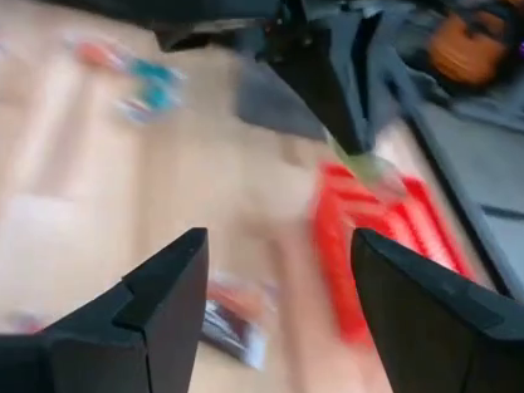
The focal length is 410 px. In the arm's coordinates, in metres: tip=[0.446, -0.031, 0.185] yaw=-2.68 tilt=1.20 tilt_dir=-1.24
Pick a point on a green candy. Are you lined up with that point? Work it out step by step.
Green candy: pixel (362, 166)
Going straight down, the gripper lands: below the picture
Offset right in the picture ≈ 0.068 m
Offset up in the picture ≈ 0.108 m
Picture right, in the arm's axes = (cos(yaw), sin(yaw)) = (cos(-2.68), sin(-2.68)) = (-0.895, -0.445)
Picture up, in the arm's axes = (-sin(yaw), cos(yaw)) = (0.445, -0.895)
Move = offset right * picture right + offset up * picture up = 0.068 * (-0.895, -0.445) + 0.108 * (0.445, -0.895) = (-0.013, -0.127) m
Goal = tip + move = (0.446, -0.031) + (-0.013, -0.127) = (0.433, -0.158) m
Distance to move = sqrt((-0.013)^2 + (-0.127)^2) = 0.128 m
Lined up (within 0.02 m)? 0.128 >= 0.02, so no
